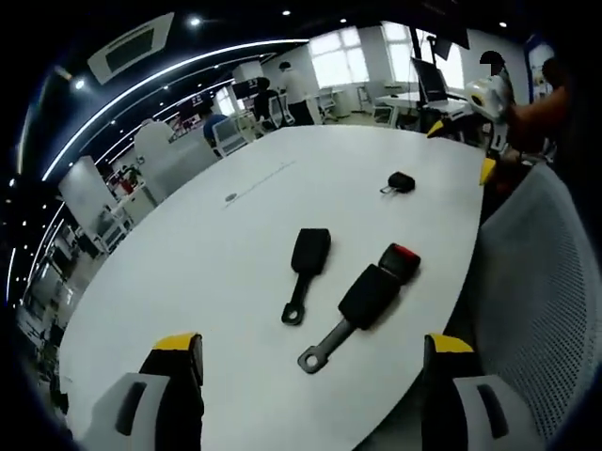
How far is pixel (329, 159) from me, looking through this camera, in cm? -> The depth is 58.6 centimetres.
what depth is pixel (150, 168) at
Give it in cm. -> The camera is 84.9 centimetres from pixel (150, 168).
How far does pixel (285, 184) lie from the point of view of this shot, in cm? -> Roughly 53.1 centimetres.
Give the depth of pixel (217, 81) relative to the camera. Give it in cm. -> I'd say 370.5 centimetres.
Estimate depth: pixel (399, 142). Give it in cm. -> About 58.5 centimetres from the camera.
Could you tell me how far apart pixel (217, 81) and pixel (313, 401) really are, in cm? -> Roughly 625.9 centimetres.
